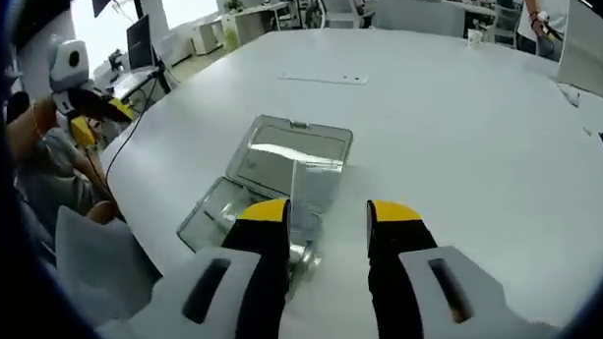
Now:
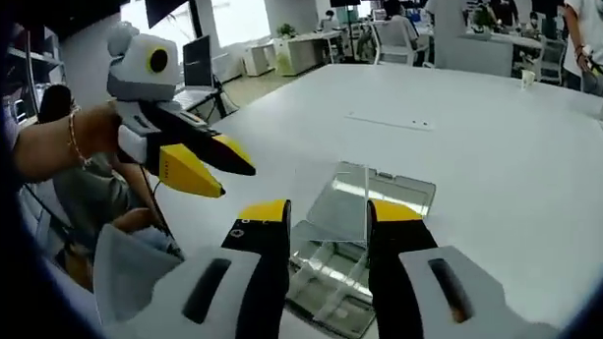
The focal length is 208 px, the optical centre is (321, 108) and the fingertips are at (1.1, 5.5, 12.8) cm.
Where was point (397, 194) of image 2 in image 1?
[314, 145]
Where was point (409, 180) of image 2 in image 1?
[323, 127]
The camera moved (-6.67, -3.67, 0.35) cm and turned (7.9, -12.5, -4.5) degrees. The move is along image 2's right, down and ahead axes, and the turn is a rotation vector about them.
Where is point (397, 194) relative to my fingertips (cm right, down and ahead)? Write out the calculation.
In image 1: (314, 145)
Lens distortion: too large to triangulate
Estimated depth ≈ 26.6 cm
Right of the camera ≈ 11.0 cm
Down from the camera ≈ 12.4 cm
Offset = (right, down, depth) - fingertips = (11.0, 12.4, 26.6) - (1.1, 5.5, 12.8) = (9.9, 6.9, 13.8) cm
If I closed now, would that point be between the fingertips? no
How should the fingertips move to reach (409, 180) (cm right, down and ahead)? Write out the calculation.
In image 1: (323, 127)
Lens distortion: too large to triangulate
Estimated depth ≈ 27.6 cm
Right of the camera ≈ 13.2 cm
Down from the camera ≈ 10.7 cm
Offset = (right, down, depth) - fingertips = (13.2, 10.7, 27.6) - (1.1, 5.5, 12.8) = (12.1, 5.2, 14.8) cm
If I closed now, would that point be between the fingertips? no
